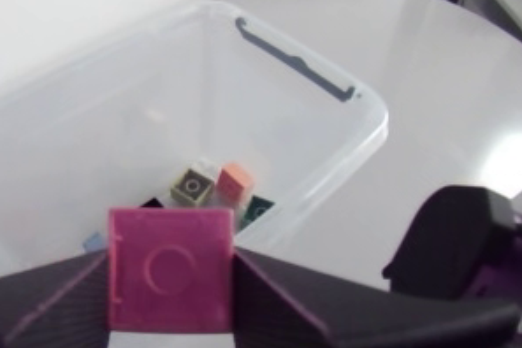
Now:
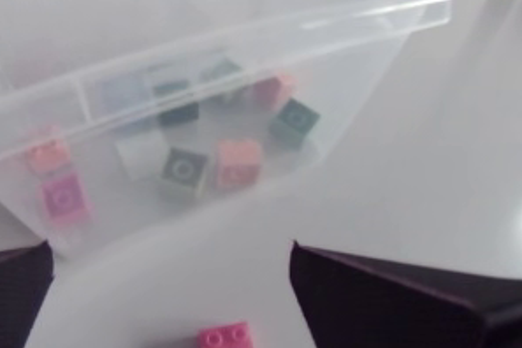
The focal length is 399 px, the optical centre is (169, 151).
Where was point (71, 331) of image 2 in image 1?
out of view
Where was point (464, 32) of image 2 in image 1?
[389, 64]
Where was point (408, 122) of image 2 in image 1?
[354, 178]
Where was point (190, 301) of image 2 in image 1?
out of view
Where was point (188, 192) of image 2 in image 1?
hidden
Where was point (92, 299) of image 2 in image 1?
out of view
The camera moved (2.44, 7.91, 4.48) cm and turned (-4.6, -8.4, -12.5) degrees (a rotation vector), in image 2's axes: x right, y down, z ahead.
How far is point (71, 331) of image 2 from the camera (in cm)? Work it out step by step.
Same point in image 1: out of view, so can't triangulate
Estimated depth ≈ 24.1 cm
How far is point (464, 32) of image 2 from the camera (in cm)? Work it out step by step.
Same point in image 1: (389, 64)
Lens distortion: too large to triangulate
Estimated depth ≈ 44.3 cm
